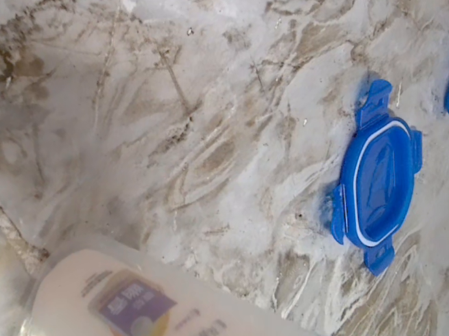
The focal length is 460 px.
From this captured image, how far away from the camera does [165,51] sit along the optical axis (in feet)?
0.668

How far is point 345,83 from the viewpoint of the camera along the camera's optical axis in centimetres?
31.8

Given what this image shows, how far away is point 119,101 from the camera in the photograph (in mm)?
189

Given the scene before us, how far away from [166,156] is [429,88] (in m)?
0.266

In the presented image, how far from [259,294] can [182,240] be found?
7.4cm

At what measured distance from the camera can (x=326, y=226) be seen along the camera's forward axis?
0.326 metres

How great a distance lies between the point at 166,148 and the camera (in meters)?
0.213

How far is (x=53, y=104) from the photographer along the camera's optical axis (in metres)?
0.165

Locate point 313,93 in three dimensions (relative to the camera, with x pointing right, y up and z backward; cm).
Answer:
(4.7, 4.2, -29.4)

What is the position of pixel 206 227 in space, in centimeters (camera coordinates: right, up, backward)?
(-1.2, -2.8, -24.1)

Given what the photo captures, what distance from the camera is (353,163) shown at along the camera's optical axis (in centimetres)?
32.6

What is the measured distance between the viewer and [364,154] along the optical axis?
33.4 cm

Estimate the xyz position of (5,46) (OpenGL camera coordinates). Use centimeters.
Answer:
(-7.7, 4.0, -14.7)

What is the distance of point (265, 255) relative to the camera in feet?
0.926
